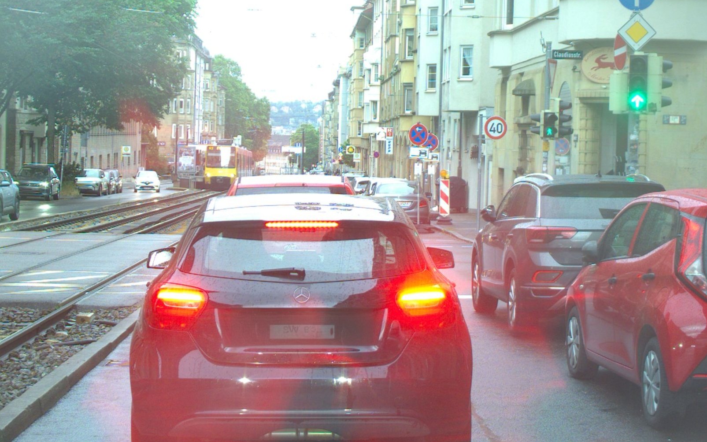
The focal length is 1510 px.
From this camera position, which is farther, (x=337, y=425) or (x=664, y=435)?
(x=664, y=435)

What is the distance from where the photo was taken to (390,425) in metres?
7.35

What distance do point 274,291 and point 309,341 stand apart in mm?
299

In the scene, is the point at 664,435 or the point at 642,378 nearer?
the point at 664,435

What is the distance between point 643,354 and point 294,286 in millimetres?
3139

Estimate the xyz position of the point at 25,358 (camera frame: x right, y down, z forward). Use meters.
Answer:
(-2.77, 1.16, 12.73)

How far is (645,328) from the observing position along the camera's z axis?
9553mm

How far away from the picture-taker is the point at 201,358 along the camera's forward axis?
24.4ft

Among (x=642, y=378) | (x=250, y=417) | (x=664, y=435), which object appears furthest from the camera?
(x=642, y=378)

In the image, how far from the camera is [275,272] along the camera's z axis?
754cm

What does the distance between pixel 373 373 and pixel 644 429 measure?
2.71 m

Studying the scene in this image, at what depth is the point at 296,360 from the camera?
24.3ft

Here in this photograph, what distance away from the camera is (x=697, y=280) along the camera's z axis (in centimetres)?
894

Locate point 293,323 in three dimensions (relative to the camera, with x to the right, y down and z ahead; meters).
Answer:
(-0.29, 0.50, 7.38)

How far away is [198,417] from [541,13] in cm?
3906

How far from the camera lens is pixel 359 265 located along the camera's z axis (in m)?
7.40

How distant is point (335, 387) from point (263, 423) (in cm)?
39

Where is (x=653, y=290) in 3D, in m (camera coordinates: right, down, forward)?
(1.89, 0.43, 9.57)

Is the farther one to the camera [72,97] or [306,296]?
[72,97]

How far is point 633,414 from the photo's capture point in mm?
9250

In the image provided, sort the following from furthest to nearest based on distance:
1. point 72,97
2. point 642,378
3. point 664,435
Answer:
1. point 72,97
2. point 642,378
3. point 664,435

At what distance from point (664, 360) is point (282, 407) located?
2.86m

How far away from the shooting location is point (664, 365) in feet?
30.1
